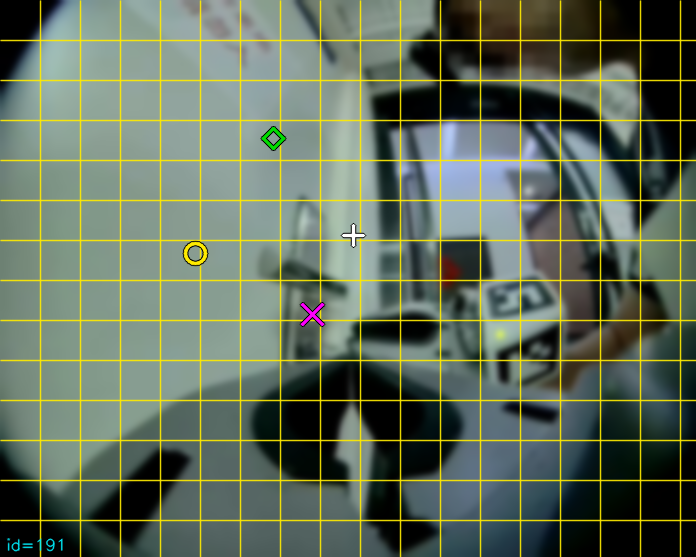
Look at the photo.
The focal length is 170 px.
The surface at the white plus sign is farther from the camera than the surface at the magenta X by 8.8 cm.
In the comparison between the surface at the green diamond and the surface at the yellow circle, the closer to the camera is the surface at the yellow circle.
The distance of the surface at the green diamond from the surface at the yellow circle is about 16.7 cm.
